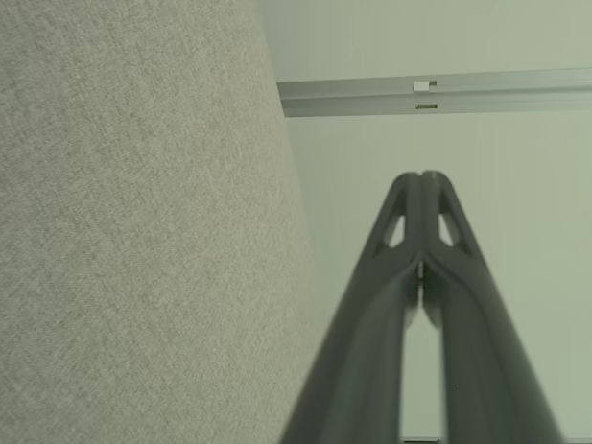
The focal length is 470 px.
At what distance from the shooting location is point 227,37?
0.318 metres

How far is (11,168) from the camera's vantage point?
7.01 inches

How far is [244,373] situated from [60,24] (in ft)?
0.795

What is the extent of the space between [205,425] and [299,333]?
0.175 meters

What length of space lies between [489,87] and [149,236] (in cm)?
59.2

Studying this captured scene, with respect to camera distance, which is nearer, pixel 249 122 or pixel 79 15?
pixel 79 15

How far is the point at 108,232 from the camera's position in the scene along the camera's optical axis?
0.730ft

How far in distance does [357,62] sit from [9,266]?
60.3 centimetres

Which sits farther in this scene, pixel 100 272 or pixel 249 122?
pixel 249 122

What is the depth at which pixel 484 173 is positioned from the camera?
0.767 metres

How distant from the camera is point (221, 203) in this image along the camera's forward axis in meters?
0.311

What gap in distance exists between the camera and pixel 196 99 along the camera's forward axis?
0.282 metres

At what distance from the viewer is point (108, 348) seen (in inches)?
8.94

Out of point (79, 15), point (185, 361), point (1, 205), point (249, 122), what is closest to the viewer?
point (1, 205)

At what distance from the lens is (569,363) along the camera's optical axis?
1012mm

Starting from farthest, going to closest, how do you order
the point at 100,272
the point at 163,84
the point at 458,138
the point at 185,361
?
the point at 458,138 → the point at 185,361 → the point at 163,84 → the point at 100,272

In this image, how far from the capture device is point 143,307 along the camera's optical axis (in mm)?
245

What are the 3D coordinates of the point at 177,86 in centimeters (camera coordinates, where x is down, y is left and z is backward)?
(-7.3, 6.3, -26.3)

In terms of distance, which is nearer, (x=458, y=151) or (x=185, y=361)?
(x=185, y=361)

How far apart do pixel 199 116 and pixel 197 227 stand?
6.4 centimetres

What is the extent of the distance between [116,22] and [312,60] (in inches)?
20.81

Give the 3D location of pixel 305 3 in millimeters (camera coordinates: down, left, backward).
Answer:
(-318, -11, -659)

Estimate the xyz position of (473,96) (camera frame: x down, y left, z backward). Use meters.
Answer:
(-0.196, -0.275, -0.680)
